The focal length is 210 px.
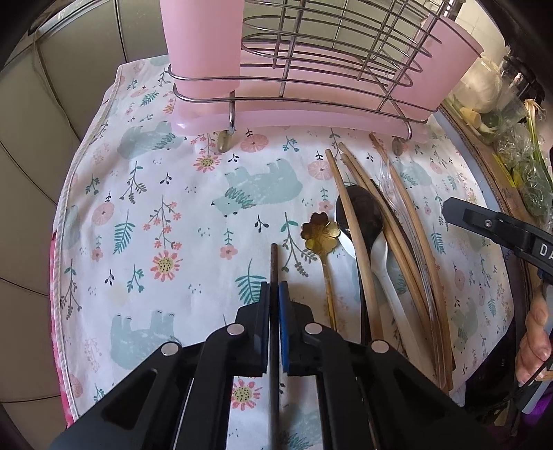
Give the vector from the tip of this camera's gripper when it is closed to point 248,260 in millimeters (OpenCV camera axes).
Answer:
(-17, -18, 5)

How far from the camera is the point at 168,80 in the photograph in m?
0.194

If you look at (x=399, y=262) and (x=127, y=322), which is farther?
(x=399, y=262)

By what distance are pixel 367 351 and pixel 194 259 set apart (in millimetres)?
111

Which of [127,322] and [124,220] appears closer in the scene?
[127,322]

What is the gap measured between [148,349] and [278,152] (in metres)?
0.173

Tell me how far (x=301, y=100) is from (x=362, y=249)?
12.2 cm

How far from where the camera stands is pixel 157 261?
126 mm

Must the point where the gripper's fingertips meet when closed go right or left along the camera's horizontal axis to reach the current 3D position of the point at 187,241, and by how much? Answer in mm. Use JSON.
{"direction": "left", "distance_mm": 58}

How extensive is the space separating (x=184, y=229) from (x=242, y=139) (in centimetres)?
9.3

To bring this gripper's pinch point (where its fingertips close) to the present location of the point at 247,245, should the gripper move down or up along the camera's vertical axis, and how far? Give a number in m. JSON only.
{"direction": "up", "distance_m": 0.028}

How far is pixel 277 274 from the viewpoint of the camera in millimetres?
132

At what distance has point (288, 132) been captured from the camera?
6.90 inches

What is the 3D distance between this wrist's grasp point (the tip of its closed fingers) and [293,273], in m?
0.017

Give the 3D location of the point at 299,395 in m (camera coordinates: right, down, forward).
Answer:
(0.015, 0.095, 0.100)

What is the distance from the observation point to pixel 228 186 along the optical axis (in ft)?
0.492

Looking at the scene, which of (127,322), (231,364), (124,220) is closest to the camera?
(231,364)

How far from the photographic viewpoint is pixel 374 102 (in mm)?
160

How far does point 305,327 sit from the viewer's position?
0.255 ft

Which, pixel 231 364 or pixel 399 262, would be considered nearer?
pixel 231 364

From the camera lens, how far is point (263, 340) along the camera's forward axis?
0.075m

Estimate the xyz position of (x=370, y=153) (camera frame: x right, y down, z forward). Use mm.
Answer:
(94, -80, 184)

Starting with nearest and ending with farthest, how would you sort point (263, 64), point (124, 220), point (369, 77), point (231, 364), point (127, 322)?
point (231, 364)
point (127, 322)
point (124, 220)
point (263, 64)
point (369, 77)

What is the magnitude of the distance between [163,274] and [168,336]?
40 mm

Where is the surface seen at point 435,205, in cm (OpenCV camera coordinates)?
(17.0, -3.1, 17.7)

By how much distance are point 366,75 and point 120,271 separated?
1.037ft

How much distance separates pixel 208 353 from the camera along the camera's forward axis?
64 mm
